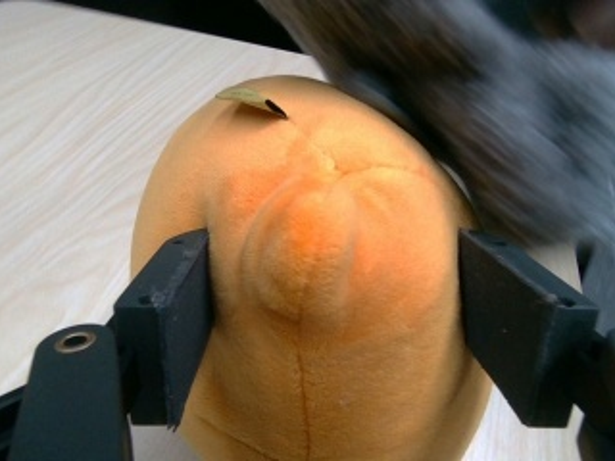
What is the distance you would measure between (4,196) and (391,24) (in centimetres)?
23.6

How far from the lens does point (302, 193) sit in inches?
3.15

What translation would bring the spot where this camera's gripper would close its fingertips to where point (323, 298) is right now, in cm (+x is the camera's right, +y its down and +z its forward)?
(-0.4, 0.5, -3.8)

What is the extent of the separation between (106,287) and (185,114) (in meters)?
0.17

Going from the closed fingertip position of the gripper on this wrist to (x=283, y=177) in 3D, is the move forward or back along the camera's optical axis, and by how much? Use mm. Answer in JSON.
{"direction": "back", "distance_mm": 31}

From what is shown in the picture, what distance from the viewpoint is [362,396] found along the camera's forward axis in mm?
79

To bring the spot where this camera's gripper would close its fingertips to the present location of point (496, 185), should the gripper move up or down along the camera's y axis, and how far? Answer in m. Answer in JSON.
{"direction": "up", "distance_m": 0.019}

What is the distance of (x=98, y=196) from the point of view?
0.793 ft

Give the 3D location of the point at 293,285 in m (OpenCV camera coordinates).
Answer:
(-0.003, 0.010, 0.076)

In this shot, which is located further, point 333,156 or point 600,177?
point 600,177

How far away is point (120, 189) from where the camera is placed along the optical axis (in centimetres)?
24.8

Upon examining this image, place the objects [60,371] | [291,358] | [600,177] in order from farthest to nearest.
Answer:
[600,177] > [291,358] > [60,371]

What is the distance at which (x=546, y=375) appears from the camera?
71mm

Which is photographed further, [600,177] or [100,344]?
[600,177]

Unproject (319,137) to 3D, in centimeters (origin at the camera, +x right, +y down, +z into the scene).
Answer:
(0.3, -1.9, 8.5)

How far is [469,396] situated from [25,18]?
54.8 centimetres

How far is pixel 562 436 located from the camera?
0.537 feet

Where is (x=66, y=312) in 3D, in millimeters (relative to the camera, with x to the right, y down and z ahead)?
(-109, 37, 184)

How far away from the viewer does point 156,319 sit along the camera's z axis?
0.218 ft

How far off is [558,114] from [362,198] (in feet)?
0.21

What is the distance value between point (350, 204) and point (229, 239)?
0.03 m

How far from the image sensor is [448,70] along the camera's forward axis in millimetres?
110

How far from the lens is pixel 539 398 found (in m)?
0.07

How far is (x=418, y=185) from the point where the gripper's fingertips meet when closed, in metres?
0.04

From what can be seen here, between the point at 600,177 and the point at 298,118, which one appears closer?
the point at 298,118

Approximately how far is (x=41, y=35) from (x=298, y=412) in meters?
0.48

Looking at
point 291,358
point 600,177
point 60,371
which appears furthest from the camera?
point 600,177
